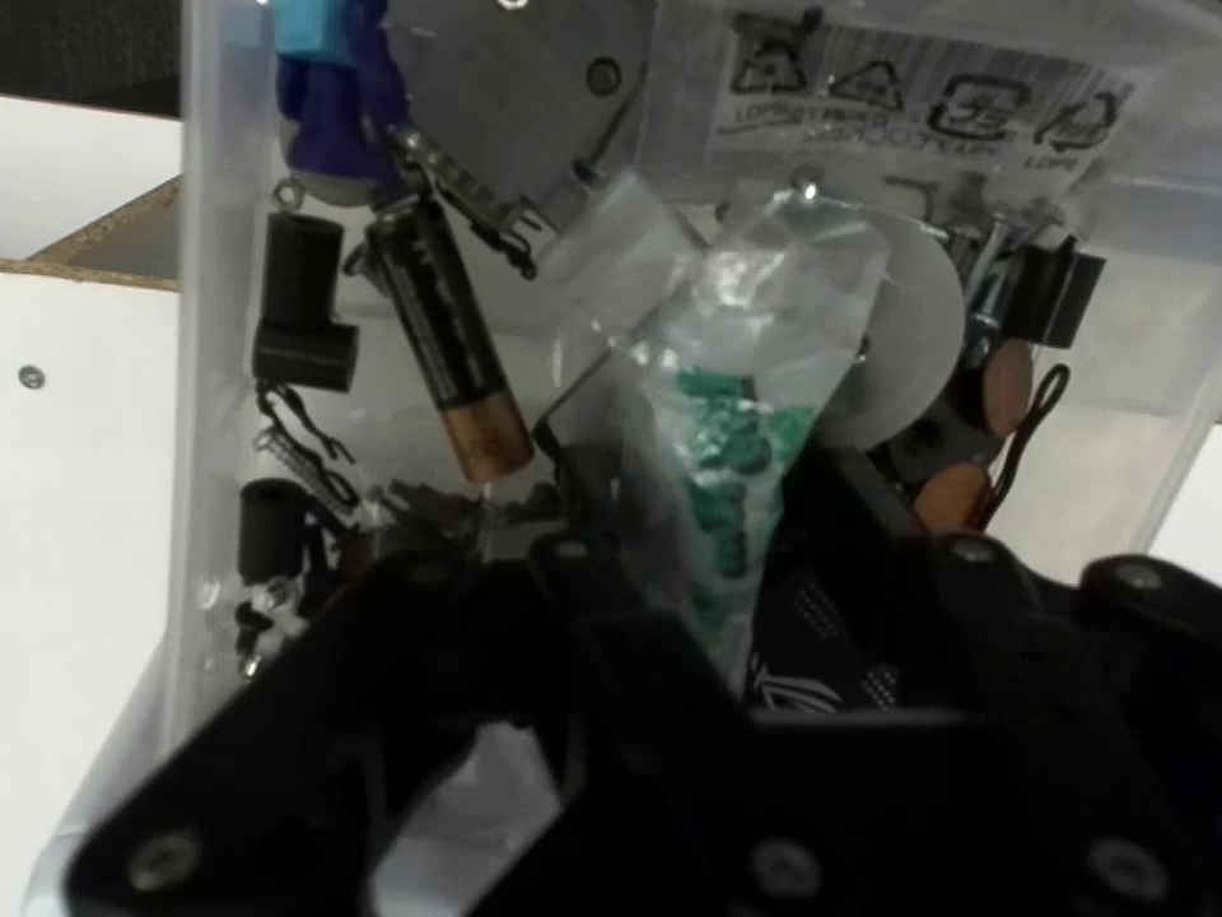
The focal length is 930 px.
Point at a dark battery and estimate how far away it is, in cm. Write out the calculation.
Position in the image: (418, 263)
Edge pixels: (393, 201), (501, 476)
Apparent size = √((501 − 393)² + (476 − 201)²) = 295 px
Physical size ≈ 5.0 cm
Depth = focal length × physical size ÷ apparent size = 930 × 5.0 ÷ 295 = 15.8 cm
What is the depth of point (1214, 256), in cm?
14.3
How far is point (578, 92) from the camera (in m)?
0.140
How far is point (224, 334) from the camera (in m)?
0.147
